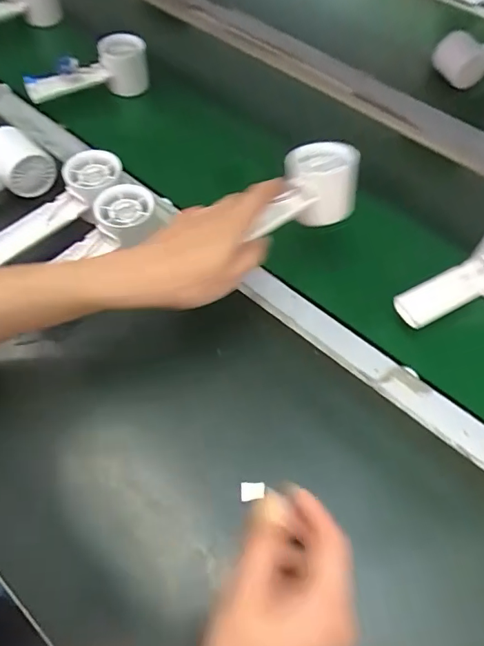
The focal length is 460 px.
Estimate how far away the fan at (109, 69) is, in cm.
62.2
